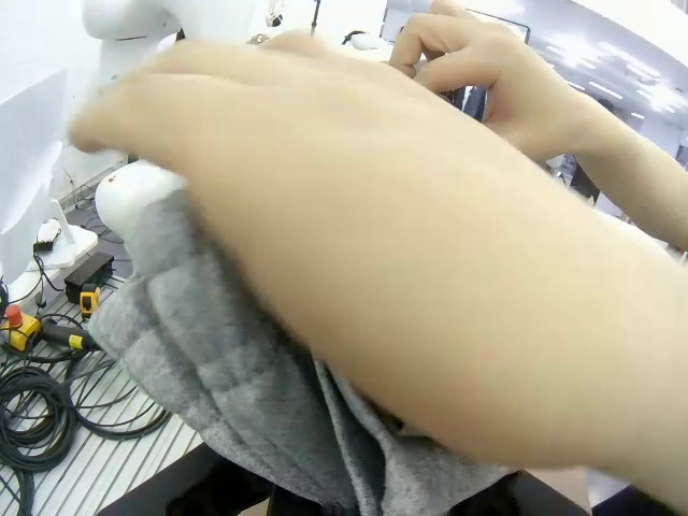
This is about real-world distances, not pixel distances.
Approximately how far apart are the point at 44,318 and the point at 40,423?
286 mm

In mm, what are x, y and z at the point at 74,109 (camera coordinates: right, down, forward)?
(-2110, -1243, 2335)

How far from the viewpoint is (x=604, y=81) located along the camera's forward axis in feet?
11.90

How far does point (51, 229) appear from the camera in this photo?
0.84 m

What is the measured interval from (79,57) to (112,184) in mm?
2741

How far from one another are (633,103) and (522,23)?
6.036ft

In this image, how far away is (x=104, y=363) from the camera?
660mm

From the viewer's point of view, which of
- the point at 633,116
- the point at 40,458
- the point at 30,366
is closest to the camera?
the point at 40,458

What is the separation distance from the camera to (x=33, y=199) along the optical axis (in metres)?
0.64

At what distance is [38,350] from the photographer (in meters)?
0.64

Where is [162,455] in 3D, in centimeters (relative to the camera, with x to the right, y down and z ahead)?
(-31.2, 32.0, 56.3)

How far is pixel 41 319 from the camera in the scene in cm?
69.4

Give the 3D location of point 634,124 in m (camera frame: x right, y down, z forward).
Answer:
(3.748, -1.865, 3.788)

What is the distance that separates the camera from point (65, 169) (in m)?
2.44

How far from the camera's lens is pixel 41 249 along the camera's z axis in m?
0.81

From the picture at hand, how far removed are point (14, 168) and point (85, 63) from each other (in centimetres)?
260.7

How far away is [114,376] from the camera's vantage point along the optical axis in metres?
0.66

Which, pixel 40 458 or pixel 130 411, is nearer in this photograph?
pixel 40 458

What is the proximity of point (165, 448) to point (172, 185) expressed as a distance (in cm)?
46.0

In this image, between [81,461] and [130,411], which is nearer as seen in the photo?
[81,461]

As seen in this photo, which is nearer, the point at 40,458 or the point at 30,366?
the point at 40,458

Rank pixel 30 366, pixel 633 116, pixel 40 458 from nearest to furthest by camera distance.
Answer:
1. pixel 40 458
2. pixel 30 366
3. pixel 633 116

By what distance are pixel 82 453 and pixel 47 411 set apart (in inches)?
4.62
